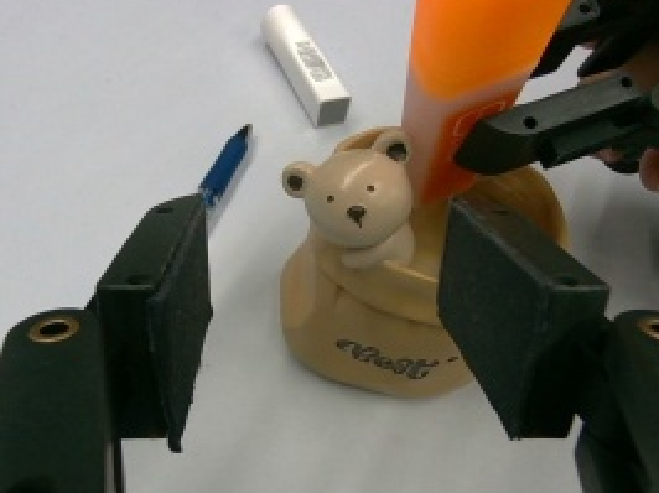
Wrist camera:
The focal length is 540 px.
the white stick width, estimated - 24 millimetres
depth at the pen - 264 millimetres
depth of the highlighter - 110 millimetres
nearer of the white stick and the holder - The holder
